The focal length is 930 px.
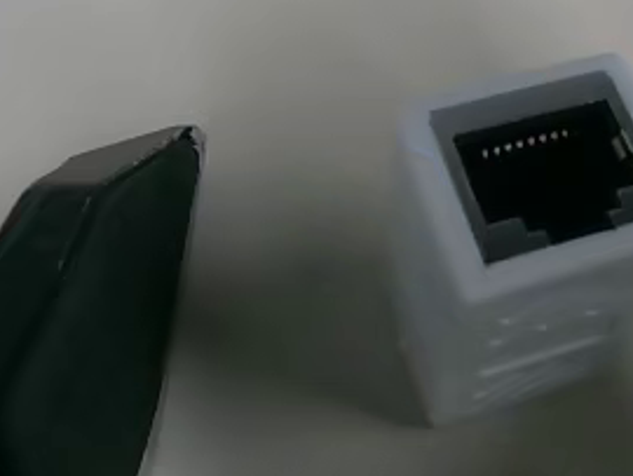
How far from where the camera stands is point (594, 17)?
4.64 inches

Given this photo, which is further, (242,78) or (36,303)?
(242,78)

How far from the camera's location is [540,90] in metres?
0.083

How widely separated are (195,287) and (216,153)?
0.054 feet

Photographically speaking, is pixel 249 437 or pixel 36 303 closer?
pixel 36 303

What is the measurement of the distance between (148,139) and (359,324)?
0.030 metres

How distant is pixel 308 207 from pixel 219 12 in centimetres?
3.1

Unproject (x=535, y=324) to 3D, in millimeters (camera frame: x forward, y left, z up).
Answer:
(84, -20, -8)

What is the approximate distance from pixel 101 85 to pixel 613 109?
0.212 ft

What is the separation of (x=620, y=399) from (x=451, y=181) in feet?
0.123

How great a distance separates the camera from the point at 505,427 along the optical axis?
3.96 inches

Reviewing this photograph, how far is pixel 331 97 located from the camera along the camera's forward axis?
0.115 metres

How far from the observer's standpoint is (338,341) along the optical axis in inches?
4.10

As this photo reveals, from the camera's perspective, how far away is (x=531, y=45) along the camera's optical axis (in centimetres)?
11.7

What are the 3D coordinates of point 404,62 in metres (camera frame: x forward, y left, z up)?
(0.117, -0.011, 0.023)

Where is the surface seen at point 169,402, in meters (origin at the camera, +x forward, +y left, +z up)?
(0.103, 0.015, -0.017)

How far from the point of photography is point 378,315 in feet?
0.345

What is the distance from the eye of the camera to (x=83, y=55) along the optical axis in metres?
0.120

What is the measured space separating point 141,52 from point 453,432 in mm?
61

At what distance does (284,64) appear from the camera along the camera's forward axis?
118 millimetres
